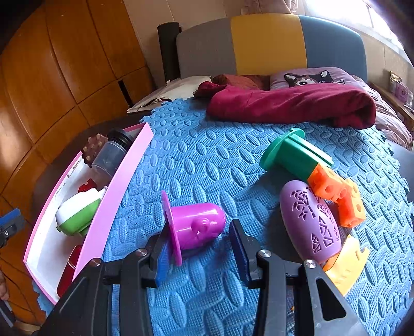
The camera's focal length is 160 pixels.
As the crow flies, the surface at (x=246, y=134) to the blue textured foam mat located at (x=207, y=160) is 75 millimeters.
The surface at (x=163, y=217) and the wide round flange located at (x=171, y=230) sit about 61 millimeters from each other.
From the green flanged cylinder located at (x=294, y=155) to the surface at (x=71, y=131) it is 1144 millimeters.
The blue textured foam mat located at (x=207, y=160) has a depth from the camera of 196 millimeters.
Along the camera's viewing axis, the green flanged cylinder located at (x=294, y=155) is 130 millimeters out.
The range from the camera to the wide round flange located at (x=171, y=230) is 96 millimeters.
